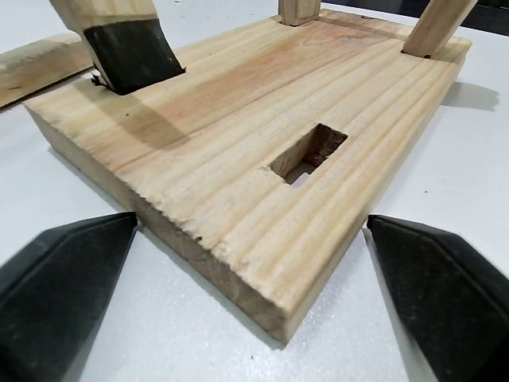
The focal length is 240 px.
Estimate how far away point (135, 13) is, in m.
0.11
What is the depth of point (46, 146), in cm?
13.5
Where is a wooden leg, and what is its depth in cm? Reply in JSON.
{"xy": [296, 12], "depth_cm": 18.9}
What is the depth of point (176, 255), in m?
0.10
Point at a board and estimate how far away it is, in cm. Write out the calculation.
Location: (43, 63)
Endpoints: (28, 44), (47, 86)
Size in pixels = sqrt((47 - 28)**2 + (86 - 44)**2) = 46 px
Physical size ~ 3.3 cm
Distance from the camera = focal length * physical size / size in pixels = 240 * 3.3 / 46 = 17.2 cm
